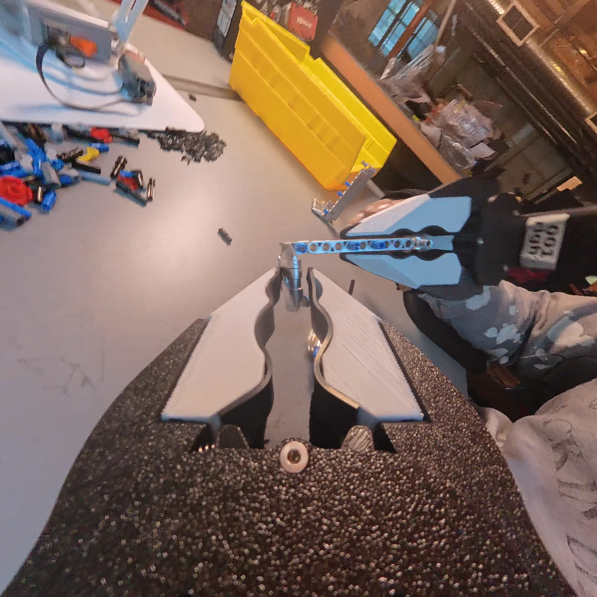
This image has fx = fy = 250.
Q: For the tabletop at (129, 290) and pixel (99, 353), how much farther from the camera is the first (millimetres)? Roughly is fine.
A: 27 mm
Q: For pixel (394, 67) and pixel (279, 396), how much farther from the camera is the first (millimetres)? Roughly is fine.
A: 448 mm
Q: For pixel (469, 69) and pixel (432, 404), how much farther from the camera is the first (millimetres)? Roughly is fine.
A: 4557 mm
